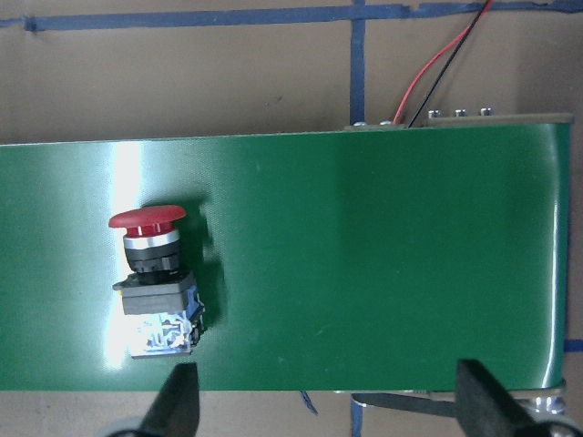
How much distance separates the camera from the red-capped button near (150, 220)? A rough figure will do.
23 centimeters
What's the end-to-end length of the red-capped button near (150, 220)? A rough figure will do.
4 centimeters
